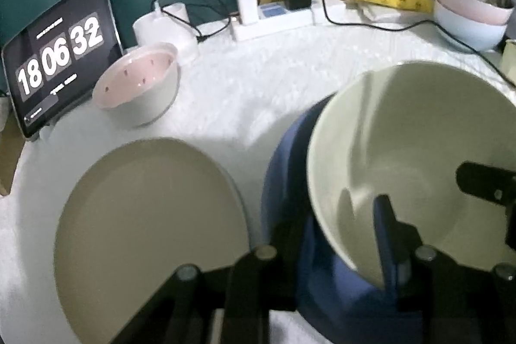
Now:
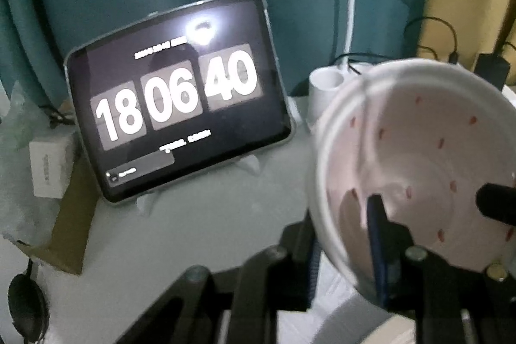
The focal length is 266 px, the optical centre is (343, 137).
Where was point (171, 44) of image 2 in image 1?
[54, 24]
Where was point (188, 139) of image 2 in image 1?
[65, 83]
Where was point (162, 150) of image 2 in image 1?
[51, 93]
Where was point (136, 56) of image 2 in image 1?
[37, 37]
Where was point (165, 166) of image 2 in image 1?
[54, 104]
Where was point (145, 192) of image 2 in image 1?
[44, 125]
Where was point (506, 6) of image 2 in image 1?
out of view
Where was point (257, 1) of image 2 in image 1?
out of view
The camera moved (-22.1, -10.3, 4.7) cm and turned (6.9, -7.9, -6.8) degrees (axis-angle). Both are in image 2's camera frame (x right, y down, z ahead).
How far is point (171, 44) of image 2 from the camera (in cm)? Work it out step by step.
Match in image 1: (54, 24)
Lens distortion: too large to triangulate
Depth ≈ 21.8 cm
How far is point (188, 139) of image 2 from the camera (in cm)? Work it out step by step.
Match in image 1: (65, 83)
Lens distortion: too large to triangulate
Depth ≈ 24.5 cm
